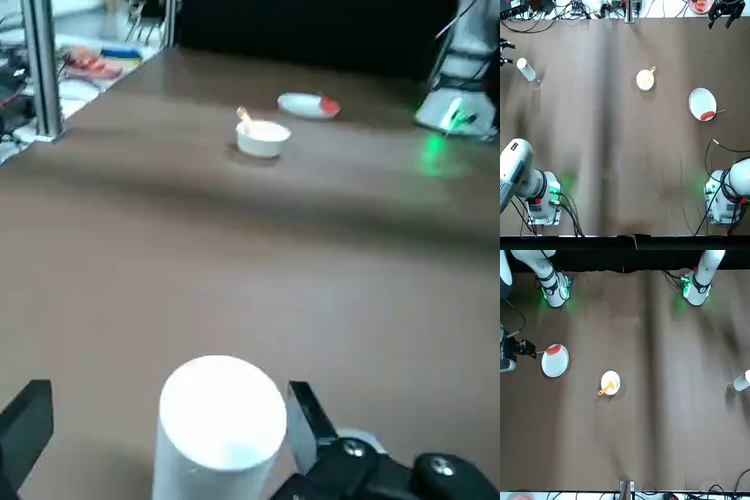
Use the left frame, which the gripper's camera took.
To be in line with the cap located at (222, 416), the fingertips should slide two centimetres to the right.
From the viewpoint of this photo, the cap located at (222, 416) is eighteen centimetres away.
